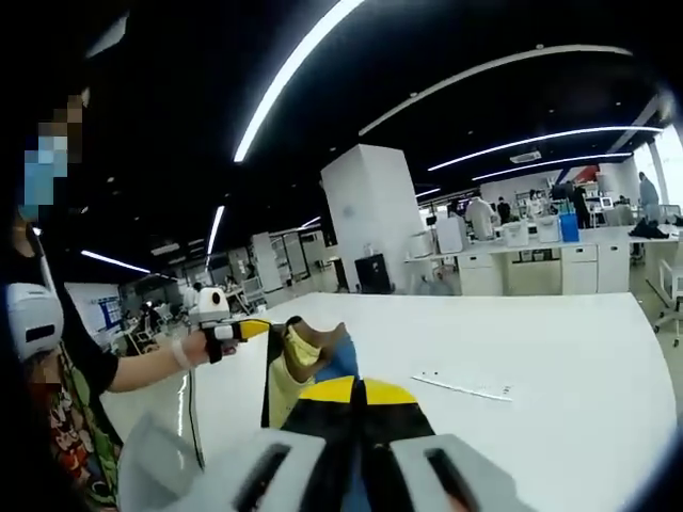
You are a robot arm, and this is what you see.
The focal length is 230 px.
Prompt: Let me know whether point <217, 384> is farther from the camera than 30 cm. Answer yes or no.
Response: Yes

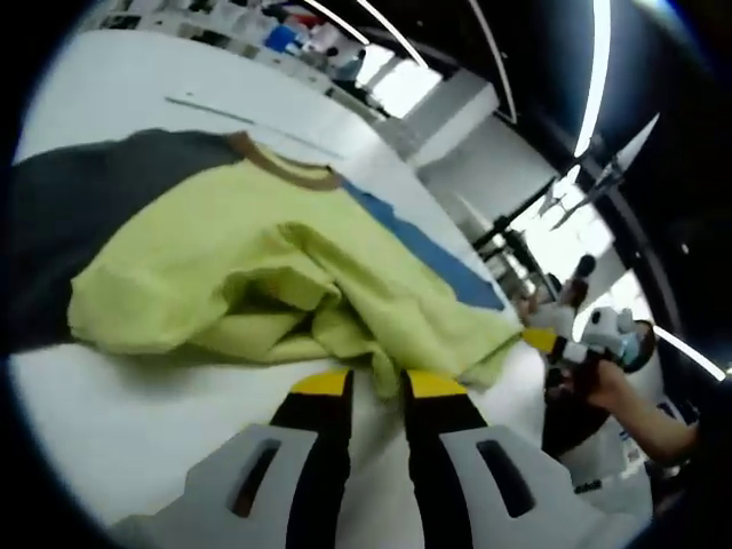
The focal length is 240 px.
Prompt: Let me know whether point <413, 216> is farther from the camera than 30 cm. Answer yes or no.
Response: Yes

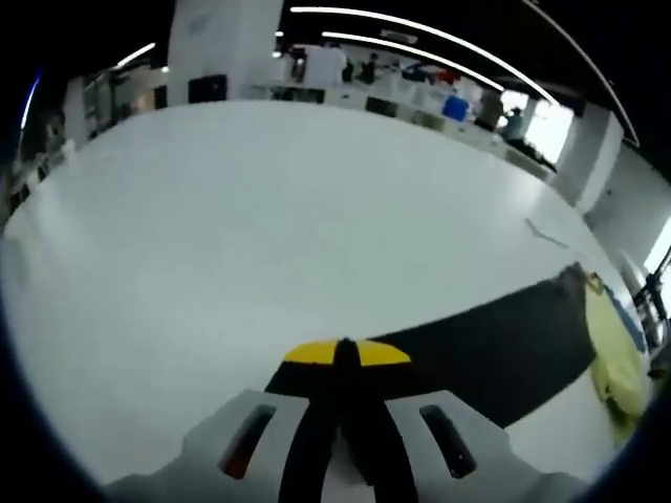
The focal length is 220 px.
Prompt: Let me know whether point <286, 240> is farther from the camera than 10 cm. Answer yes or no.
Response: Yes

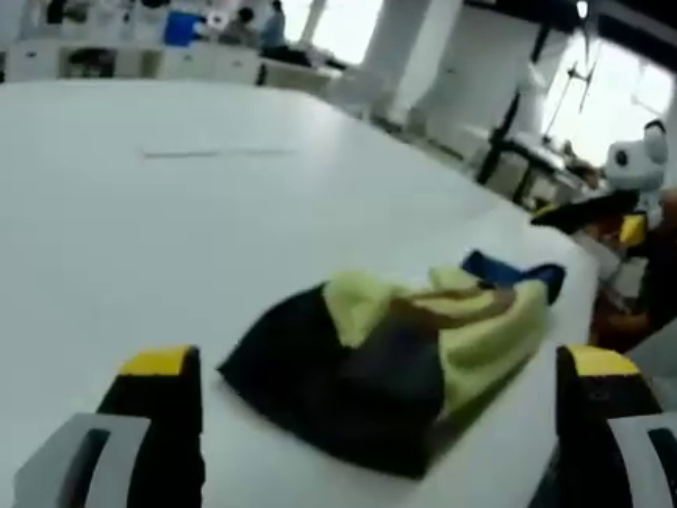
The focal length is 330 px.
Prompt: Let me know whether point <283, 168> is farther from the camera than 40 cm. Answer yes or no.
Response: Yes

